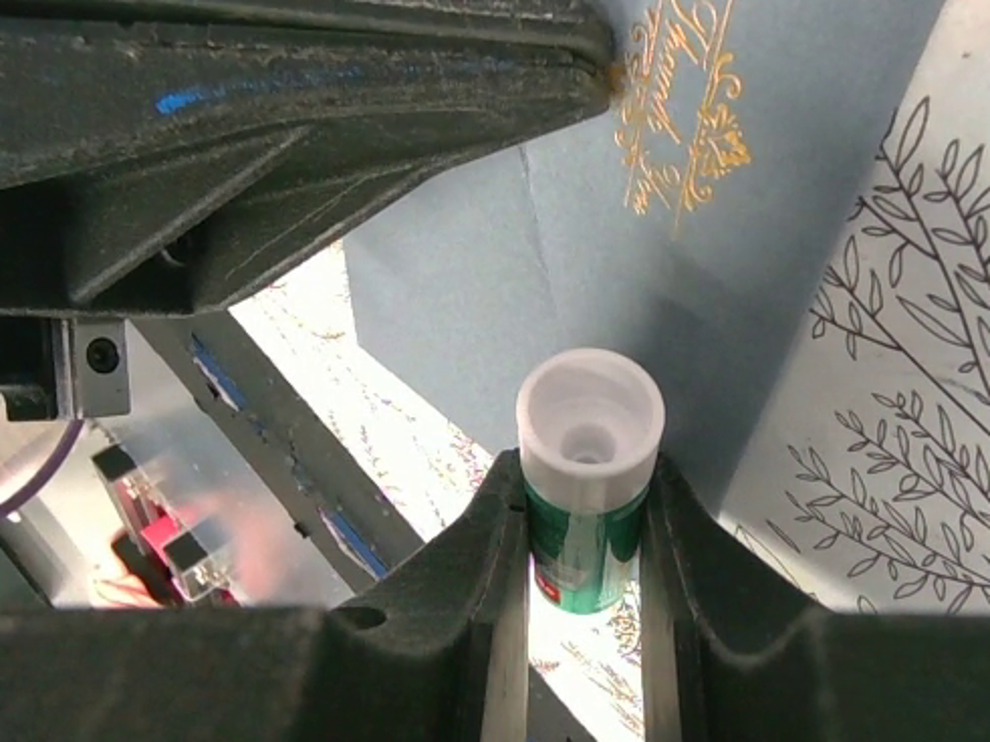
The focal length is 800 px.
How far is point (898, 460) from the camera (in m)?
0.112
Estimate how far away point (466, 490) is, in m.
0.221
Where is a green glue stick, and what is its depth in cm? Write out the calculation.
Position in the image: (589, 408)
Edges: (527, 480), (648, 480)
Apparent span = 648 - 527 = 121 px
Real span ~ 1.7 cm
Distance from the camera = focal length * real span / apparent span = 800 * 1.7 / 121 = 11.2 cm
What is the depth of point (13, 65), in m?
0.074
